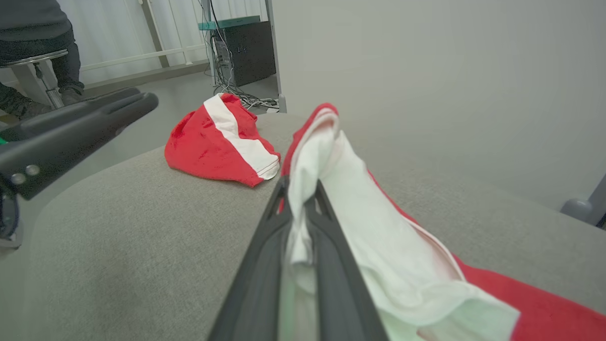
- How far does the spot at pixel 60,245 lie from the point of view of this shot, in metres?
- 0.278 metres
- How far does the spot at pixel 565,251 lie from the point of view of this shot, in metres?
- 0.215 metres
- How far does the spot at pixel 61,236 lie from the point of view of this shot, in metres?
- 0.292 metres
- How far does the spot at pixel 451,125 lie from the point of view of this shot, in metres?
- 0.563 metres
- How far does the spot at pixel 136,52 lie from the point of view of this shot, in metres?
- 2.401 metres
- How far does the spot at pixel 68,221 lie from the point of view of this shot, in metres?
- 0.313 metres
